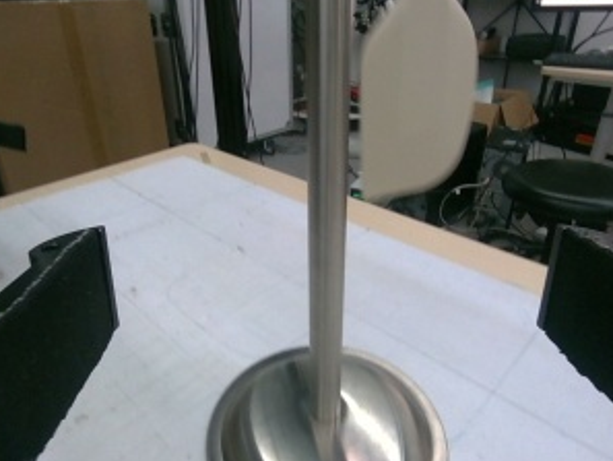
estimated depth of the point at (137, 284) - 0.4 m
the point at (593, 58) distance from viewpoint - 1.4 m
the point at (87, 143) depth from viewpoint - 1.9 m
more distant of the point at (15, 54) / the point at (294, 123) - the point at (294, 123)
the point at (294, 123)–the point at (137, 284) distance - 2.7 m
